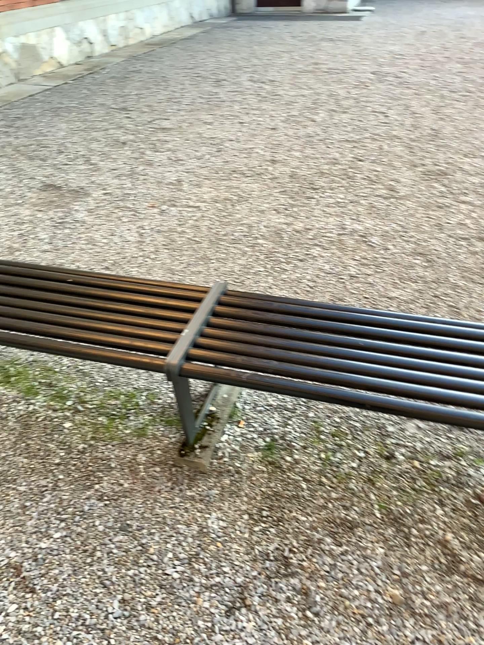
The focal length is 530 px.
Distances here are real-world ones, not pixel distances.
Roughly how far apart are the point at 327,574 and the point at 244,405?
2.49 ft

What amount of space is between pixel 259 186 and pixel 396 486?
2.95 metres

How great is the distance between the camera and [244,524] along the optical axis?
5.71 feet

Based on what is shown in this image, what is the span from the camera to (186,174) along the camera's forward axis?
4.56 metres

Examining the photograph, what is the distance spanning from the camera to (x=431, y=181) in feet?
13.9

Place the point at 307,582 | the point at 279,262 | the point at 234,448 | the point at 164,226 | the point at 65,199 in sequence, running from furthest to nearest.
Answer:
the point at 65,199
the point at 164,226
the point at 279,262
the point at 234,448
the point at 307,582

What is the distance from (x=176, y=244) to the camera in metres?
3.46

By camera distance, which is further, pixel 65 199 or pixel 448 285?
pixel 65 199

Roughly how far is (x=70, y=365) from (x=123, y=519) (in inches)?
35.5

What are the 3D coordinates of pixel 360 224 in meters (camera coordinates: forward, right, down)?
(3.62, 0.81, -0.62)

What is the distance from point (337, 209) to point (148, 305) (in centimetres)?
227

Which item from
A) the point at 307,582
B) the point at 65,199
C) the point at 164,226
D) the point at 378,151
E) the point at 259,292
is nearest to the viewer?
the point at 307,582

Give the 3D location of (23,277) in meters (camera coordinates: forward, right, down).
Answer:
(2.19, -0.90, -0.16)

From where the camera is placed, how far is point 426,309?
2734mm

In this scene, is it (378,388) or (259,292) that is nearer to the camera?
(378,388)

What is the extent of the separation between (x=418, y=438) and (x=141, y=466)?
104 centimetres

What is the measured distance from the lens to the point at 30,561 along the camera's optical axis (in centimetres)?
164

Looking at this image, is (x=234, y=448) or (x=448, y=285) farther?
(x=448, y=285)

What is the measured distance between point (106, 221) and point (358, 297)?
192 centimetres

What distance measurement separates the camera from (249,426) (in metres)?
2.10

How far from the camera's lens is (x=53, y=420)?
215cm

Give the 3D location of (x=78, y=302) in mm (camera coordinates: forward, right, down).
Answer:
(1998, -610, -49)

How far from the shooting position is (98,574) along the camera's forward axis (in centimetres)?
160
